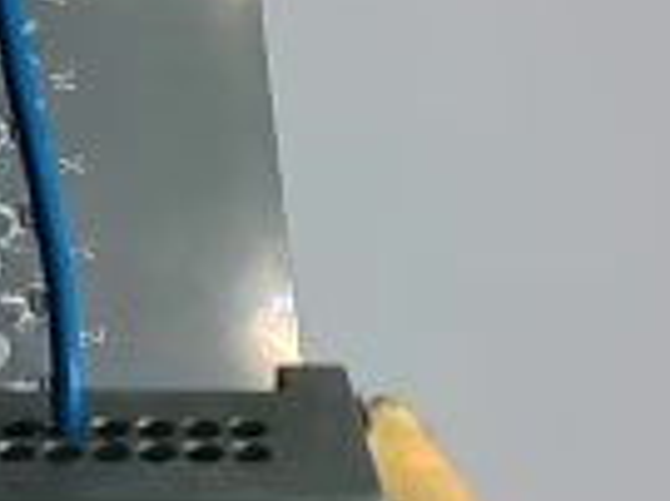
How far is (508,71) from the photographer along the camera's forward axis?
0.388 meters

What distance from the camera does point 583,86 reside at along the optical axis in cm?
39.4

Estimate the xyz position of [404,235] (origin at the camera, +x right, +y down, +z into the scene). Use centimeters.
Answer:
(1.7, -0.4, 37.9)

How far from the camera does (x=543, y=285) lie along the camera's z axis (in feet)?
1.285

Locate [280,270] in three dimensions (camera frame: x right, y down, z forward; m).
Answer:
(-0.013, 0.005, 0.356)

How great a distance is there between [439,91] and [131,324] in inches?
3.91

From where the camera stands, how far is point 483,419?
1.270 feet

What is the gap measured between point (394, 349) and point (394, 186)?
0.134 feet

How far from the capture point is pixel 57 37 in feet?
1.114

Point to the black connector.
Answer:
[111, 493]

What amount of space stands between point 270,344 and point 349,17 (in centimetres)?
8.4

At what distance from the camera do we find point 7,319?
335mm

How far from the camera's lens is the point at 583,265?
395 millimetres

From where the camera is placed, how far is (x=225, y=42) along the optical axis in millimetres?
352

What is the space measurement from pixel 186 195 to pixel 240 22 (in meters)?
0.043
